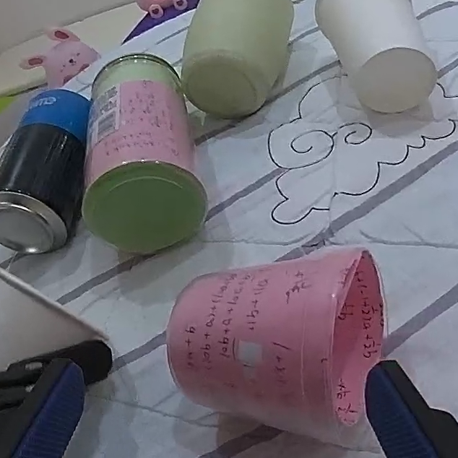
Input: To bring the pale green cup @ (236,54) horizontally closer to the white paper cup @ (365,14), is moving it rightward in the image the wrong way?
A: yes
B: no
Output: B
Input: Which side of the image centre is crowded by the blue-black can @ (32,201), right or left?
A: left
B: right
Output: A
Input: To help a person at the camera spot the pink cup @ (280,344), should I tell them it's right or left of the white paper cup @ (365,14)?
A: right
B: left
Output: B
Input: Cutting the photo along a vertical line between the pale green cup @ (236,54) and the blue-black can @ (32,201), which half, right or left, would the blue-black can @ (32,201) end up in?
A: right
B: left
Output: B
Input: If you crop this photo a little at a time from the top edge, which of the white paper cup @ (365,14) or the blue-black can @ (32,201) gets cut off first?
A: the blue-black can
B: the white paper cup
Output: B
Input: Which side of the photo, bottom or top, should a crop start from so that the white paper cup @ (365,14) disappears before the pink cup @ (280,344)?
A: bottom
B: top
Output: B
